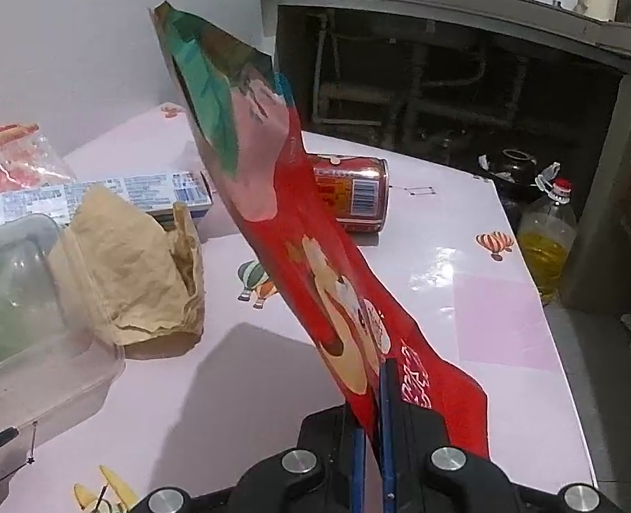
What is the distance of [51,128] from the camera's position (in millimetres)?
507

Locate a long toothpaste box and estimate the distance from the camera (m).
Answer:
(37, 203), 0.246 m

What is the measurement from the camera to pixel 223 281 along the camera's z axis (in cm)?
30.6

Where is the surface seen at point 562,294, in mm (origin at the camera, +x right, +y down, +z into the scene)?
(683, 103, 1054)

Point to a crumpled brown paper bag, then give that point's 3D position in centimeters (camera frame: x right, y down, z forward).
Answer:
[136, 265], at (-10.6, 0.5, 23.9)

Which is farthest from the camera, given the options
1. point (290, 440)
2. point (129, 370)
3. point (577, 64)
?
point (577, 64)

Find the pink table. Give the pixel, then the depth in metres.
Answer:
[486,314], 0.284 metres

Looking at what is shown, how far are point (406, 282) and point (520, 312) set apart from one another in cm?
8.9

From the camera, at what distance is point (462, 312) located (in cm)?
28.7

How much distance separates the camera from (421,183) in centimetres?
47.9

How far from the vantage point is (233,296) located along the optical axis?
29.4cm

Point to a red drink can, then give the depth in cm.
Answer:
(353, 192), 33.5 cm

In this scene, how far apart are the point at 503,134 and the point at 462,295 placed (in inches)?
49.31

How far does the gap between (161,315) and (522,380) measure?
0.720 ft

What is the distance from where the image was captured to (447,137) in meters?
1.434

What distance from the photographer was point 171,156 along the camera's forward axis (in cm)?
50.9

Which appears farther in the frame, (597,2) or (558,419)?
(597,2)

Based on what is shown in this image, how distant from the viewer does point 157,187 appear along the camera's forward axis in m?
0.312

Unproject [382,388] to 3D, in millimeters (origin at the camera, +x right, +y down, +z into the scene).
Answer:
(16, 33, 102)

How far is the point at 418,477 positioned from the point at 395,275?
0.838 ft

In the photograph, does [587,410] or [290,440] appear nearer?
[290,440]

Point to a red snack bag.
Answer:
(297,230)
